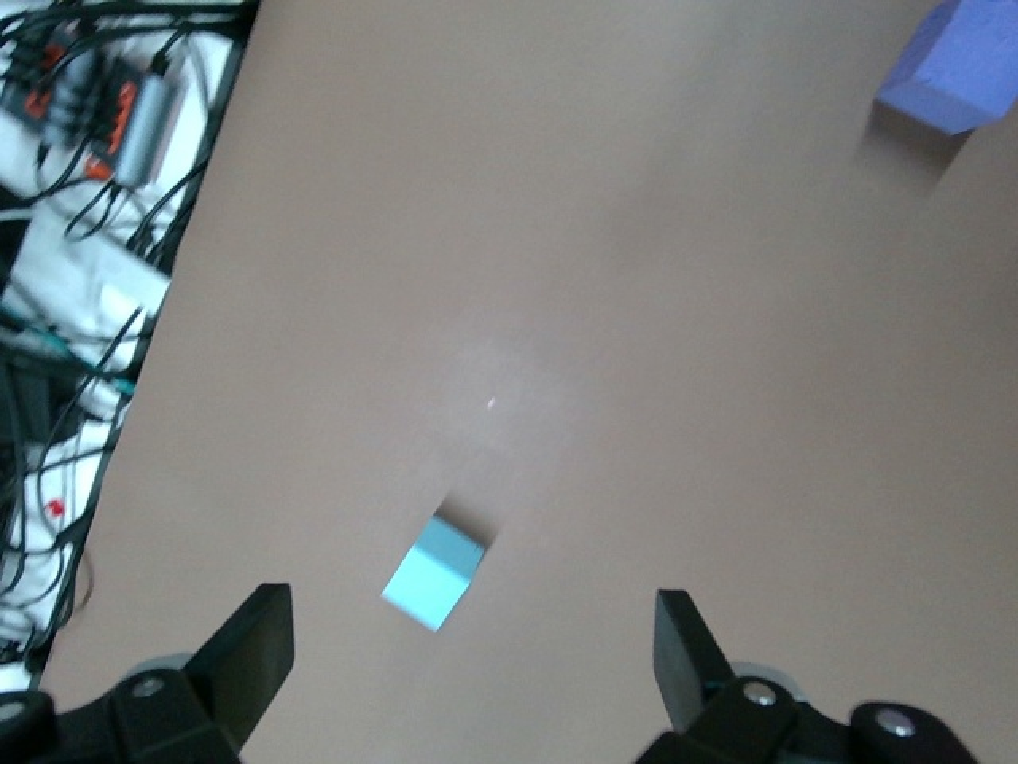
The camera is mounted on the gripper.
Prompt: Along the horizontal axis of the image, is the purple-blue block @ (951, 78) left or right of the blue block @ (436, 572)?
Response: right

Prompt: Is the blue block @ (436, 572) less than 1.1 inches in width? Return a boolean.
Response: false

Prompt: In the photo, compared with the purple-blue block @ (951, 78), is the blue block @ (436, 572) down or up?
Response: down

